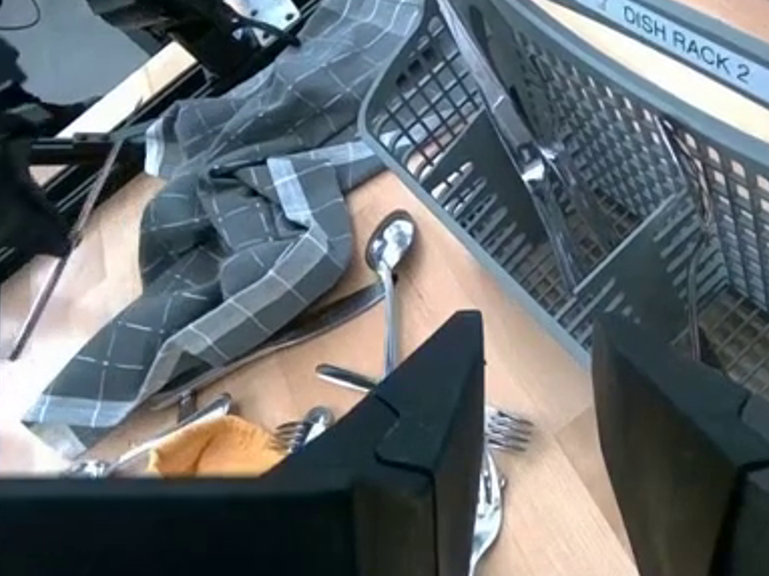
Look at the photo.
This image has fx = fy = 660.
From the viewpoint of this photo, the silverware @ x=508, y=430 is 36.7 cm away.
